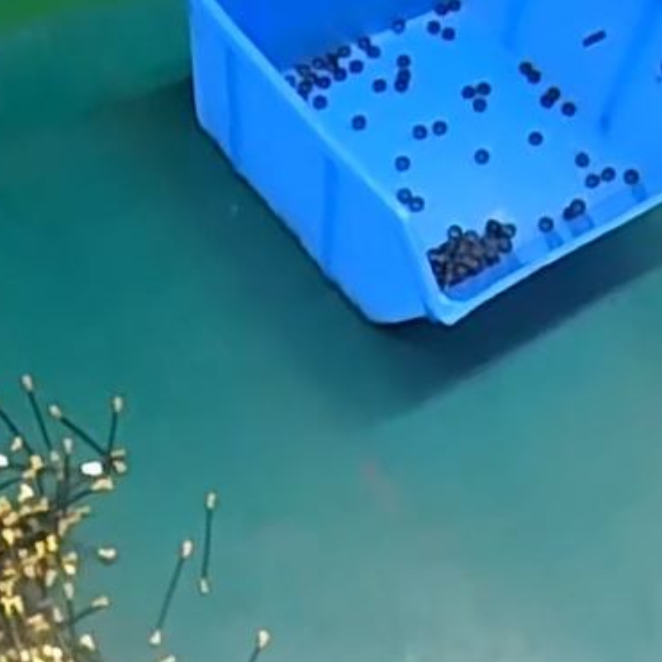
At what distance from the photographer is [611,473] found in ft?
1.03

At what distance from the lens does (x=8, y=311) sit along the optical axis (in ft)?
1.07

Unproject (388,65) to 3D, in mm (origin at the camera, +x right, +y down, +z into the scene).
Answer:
(19, -88, 392)

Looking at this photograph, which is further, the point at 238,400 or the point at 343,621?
the point at 238,400

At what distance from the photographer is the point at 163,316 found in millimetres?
333

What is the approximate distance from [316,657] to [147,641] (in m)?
0.04

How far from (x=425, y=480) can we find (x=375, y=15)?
172mm

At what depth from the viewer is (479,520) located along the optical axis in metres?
0.30

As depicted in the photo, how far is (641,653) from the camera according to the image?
28.7cm

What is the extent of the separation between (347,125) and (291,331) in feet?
0.26

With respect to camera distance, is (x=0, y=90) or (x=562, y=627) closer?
(x=562, y=627)

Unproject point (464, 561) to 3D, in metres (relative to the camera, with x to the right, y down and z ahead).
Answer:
(0.034, 0.059, 0.298)

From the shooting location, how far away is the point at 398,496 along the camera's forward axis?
30.5cm

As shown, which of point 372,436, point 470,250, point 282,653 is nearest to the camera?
point 282,653

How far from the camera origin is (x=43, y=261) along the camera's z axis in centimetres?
34.0

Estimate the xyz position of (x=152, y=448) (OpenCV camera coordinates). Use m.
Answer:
(-0.046, 0.030, 0.307)

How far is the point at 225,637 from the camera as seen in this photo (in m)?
0.28

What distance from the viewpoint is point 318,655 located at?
28.2cm

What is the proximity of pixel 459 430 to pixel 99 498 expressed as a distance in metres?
0.10

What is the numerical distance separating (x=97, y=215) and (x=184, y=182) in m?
0.03

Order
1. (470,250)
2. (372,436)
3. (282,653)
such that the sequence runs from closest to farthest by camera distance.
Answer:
(282,653), (372,436), (470,250)

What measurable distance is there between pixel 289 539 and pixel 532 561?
0.204ft

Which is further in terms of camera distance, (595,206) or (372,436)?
(595,206)
